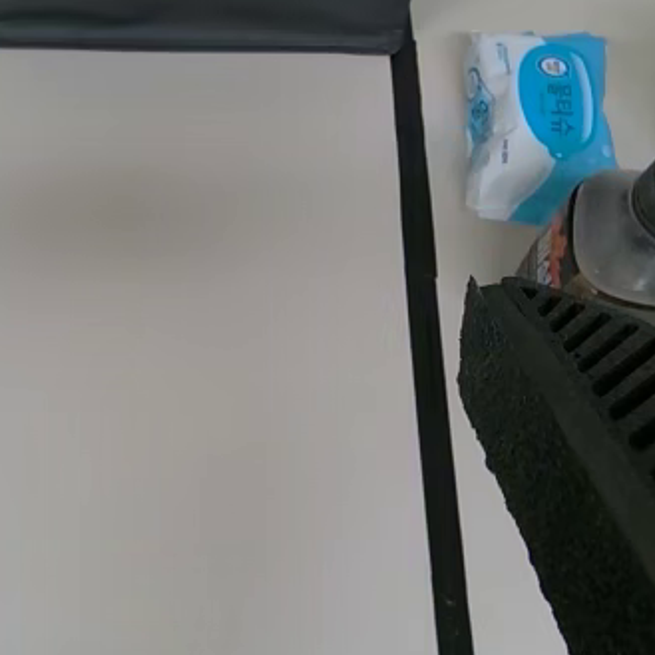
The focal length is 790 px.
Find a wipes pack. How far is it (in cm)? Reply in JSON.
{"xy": [538, 134], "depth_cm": 45.6}
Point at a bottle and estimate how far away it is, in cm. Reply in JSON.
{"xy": [632, 243], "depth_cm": 33.5}
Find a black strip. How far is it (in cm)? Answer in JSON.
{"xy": [411, 132], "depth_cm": 51.9}
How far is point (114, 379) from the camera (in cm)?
44.5
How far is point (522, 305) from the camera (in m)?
0.102
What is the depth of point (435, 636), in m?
0.392
